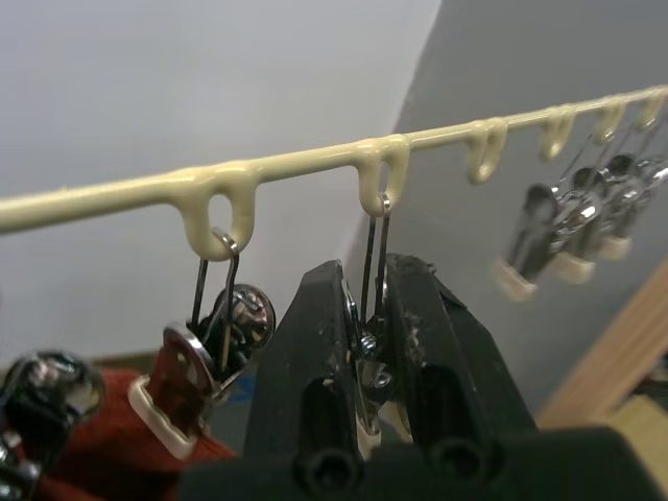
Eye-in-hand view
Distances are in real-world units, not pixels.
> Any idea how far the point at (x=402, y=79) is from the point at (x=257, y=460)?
37.3 in
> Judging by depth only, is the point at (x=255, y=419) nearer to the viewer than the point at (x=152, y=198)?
yes
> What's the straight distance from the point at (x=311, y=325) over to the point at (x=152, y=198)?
1.8 in
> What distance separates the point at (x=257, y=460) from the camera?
2.1 in
